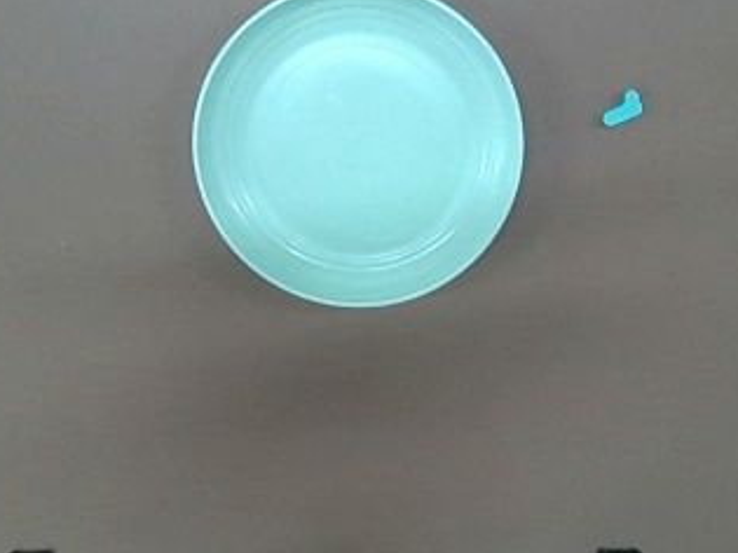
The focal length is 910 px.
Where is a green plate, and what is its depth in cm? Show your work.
Pixel: (357, 127)
Edge pixels: (193, 142), (523, 142)
Apparent size = 523 - 193 = 330 px
Actual size ≈ 19.7 cm
Depth = focal length · actual size / apparent size = 910 · 19.7 / 330 = 54.3 cm
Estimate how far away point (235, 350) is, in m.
0.595
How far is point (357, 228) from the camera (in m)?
0.571
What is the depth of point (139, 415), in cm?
60.3
